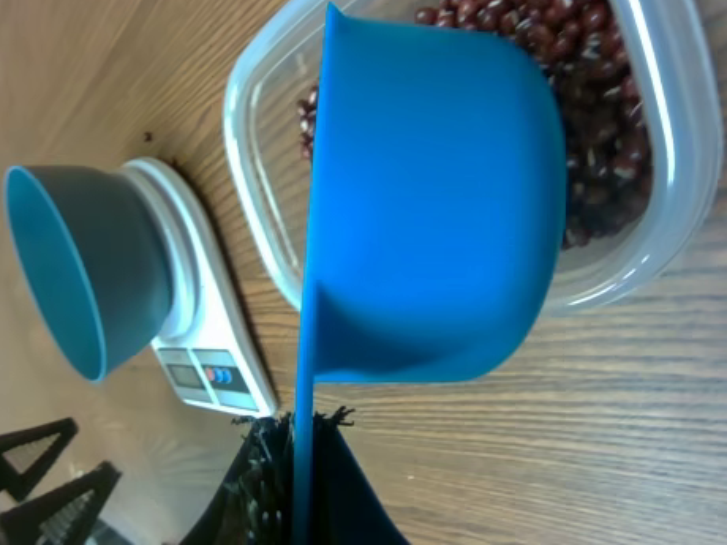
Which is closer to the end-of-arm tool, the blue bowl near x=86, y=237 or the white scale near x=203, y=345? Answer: the blue bowl
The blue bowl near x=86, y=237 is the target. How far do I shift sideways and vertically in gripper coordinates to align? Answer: 13.8 centimetres left / 4.8 centimetres down
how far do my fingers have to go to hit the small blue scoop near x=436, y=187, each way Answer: 2.5 centimetres right / 4.2 centimetres up / 2.6 centimetres forward
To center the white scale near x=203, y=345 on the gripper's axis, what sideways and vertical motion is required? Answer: 8.6 centimetres left / 16.2 centimetres down
